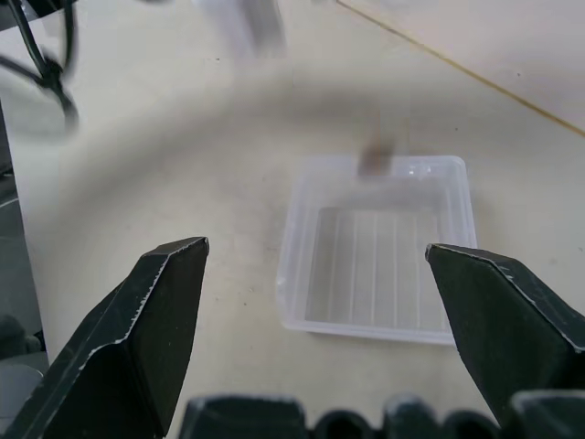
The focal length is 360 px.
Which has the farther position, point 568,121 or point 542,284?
point 568,121

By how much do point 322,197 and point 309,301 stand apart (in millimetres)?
84

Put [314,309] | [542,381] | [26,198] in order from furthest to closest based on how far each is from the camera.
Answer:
[26,198] → [314,309] → [542,381]

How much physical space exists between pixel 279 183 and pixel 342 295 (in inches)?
4.24

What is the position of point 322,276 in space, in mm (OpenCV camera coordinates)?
(25, 39, 243)

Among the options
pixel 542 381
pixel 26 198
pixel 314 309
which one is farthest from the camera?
pixel 26 198

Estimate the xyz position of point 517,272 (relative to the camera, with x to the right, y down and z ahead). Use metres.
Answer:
(0.047, 0.011, 0.073)

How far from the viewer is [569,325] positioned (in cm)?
6.1

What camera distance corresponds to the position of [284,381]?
8.12 inches

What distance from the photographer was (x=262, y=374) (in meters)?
0.211

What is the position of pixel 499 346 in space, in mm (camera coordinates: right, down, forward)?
(44, 26, 73)

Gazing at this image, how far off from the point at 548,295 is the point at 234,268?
20.9 cm

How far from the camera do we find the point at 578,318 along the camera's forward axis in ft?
0.204

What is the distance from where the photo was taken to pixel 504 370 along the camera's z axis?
71 millimetres

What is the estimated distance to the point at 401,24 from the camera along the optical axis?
39.8cm

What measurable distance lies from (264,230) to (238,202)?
37 mm

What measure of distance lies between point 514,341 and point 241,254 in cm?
20.8

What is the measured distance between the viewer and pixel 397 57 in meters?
0.363

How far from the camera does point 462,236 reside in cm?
24.0

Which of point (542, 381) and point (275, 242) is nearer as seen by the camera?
point (542, 381)

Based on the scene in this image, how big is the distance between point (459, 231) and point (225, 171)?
0.189 metres

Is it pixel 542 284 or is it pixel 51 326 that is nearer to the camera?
pixel 542 284

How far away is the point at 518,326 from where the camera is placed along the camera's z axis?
0.067m
